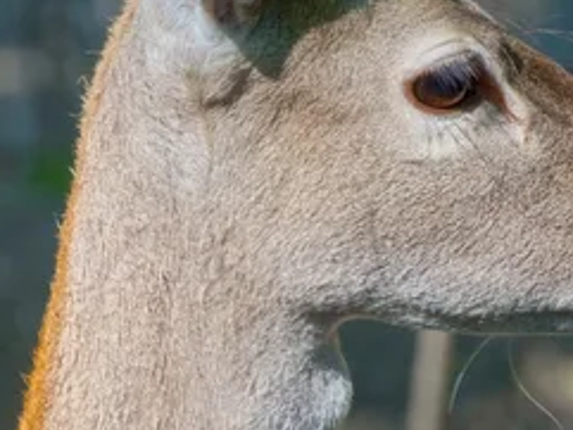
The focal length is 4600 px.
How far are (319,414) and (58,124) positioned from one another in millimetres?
17795

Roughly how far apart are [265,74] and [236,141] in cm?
11

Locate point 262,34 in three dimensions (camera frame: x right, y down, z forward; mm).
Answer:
(-35, -267, 6795)

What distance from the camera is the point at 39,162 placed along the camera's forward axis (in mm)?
23893

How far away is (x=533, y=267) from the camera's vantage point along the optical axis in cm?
694

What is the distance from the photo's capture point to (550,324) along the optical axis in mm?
7051

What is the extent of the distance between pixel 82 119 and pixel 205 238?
1.71 feet

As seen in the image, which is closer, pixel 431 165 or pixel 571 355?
pixel 431 165

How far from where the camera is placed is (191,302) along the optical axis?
6.77 metres

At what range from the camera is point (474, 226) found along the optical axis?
689 centimetres

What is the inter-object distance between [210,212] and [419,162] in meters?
0.32

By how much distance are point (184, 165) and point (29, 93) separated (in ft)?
65.6

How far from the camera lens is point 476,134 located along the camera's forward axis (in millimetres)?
6874

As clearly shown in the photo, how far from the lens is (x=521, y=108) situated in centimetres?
696

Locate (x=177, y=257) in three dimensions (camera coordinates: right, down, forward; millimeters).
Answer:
(-161, 63, 6767)

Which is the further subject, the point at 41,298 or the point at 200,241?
the point at 41,298

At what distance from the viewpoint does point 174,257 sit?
6767mm

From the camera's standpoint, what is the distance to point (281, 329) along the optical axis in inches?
268

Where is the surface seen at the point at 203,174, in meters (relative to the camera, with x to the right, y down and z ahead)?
(-0.12, -0.06, 6.78)

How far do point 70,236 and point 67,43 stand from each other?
18.1 meters

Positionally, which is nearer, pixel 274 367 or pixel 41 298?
pixel 274 367
